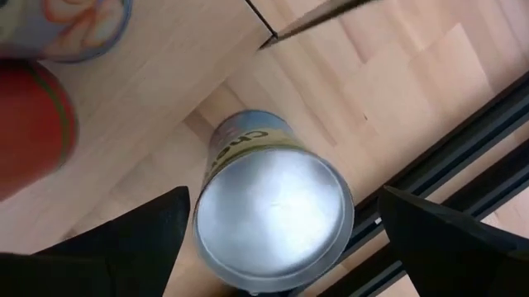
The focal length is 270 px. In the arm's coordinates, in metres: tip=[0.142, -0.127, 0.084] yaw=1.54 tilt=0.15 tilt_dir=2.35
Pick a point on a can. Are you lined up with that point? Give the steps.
Can: at (274, 209)
Where the gripper would land: (288, 195)
Gap right in the picture ≈ -0.005 m
Gap up in the picture ≈ -0.006 m
Picture right, in the arm's axes = (cos(yaw), sin(yaw)) = (cos(1.54), sin(1.54)) = (0.031, 1.000)
Picture up, in the arm's axes = (-sin(yaw), cos(yaw)) = (-1.000, 0.031)
Move = gap right × picture right + gap up × picture up = -0.005 × (0.031, 1.000) + (-0.006) × (-1.000, 0.031) = (0.006, -0.005) m
Goal = tip + move = (0.142, -0.127) + (0.006, -0.005) = (0.148, -0.132) m
Length of the move = √(0.006² + (-0.005)²) = 0.008 m
Lined up (within 0.02 m)? 0.008 < 0.02, so yes
